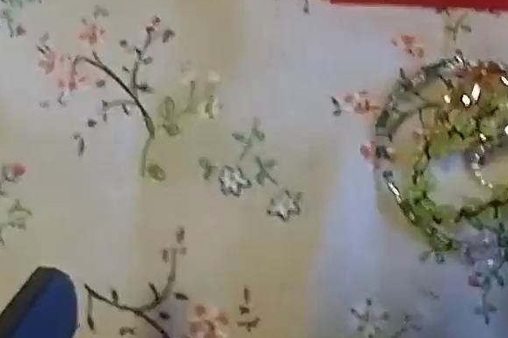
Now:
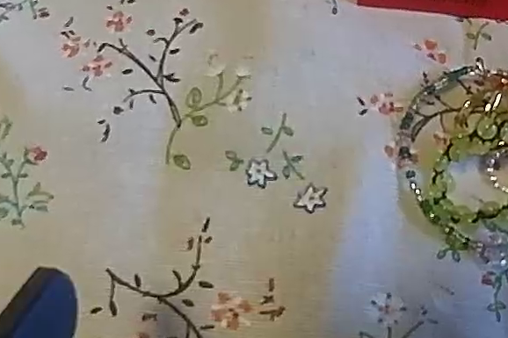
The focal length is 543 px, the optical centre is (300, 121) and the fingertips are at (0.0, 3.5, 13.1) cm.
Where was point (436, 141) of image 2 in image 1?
[415, 138]
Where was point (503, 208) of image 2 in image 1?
[486, 205]
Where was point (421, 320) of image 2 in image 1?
[404, 327]
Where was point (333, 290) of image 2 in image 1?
[311, 298]
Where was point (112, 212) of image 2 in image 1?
[89, 226]
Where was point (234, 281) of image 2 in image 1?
[210, 292]
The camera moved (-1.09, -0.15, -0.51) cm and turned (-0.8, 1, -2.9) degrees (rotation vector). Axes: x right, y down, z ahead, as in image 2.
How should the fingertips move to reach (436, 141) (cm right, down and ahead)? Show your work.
Same point in image 1: (415, 138)
Lens distortion: small
Corrected for the turn = (415, 138) rotated by (0.8, -1, 2.9) degrees = (404, 136)
Disparity in x = 404 - 436 = -32 px
Pixels from centre = 404 - 300 = 104 px
Depth = (focal length * move right - pixels from centre * move ahead) / disparity = (543 * (-1.09) - 104 * (-0.51)) / (-32) = (-591.87 - (-53.04)) / (-32) = -538.83 / (-32) = 16.8 cm
Right of the camera = (x - centre x) * depth / focal length = (436 - 300) * 16.8 / 543 = 4.2 cm
Down from the camera = (y - centre y) * depth / focal length = (141 - 121) * 16.8 / 543 = 0.6 cm
Offset = (right, down, depth) - fingertips = (4.2, 0.6, 16.8) - (0.0, 3.5, 13.1) = (4.2, -2.9, 3.7) cm
Is that point where the fingertips would close? no
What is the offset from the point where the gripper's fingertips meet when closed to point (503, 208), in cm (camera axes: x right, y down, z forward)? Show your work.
Same point in image 1: (486, 205)
Lens distortion: too large to triangulate
Depth by eye: about 15.5 cm
Right of the camera: about 6.2 cm
Down from the camera: about 2.6 cm
Offset = (right, down, depth) - fingertips = (6.2, 2.6, 15.5) - (0.0, 3.5, 13.1) = (6.2, -0.9, 2.4) cm
Is that point where the fingertips would close? no
